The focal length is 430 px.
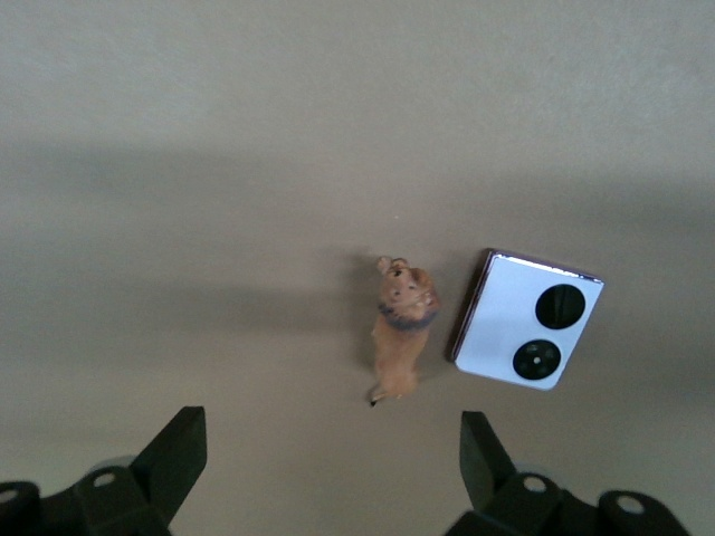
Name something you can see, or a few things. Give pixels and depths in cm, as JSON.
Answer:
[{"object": "lion statue", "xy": [401, 326], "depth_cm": 21.4}]

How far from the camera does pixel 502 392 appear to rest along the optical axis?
308mm

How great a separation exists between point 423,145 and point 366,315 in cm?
11.4

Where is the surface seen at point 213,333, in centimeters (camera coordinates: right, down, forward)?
(-10.1, 4.2, 29.8)

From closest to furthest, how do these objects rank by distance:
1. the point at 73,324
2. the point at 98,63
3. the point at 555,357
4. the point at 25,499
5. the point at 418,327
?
the point at 25,499, the point at 418,327, the point at 98,63, the point at 555,357, the point at 73,324

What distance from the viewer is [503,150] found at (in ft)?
0.834

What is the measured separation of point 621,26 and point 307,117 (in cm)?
17.8

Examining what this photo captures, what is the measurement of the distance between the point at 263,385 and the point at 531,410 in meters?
0.195

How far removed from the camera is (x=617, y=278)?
0.279m

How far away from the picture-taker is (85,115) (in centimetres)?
25.2

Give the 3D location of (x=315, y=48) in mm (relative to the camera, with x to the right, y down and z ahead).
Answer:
(-25, -124, 238)

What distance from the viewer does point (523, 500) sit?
0.099m

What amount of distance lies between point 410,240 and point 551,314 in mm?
99

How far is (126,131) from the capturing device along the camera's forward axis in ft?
0.834

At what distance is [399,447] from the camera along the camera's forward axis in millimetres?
326

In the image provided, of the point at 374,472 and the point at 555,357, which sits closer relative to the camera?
the point at 555,357

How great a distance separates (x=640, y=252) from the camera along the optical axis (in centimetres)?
27.3

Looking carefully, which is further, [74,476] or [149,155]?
[74,476]
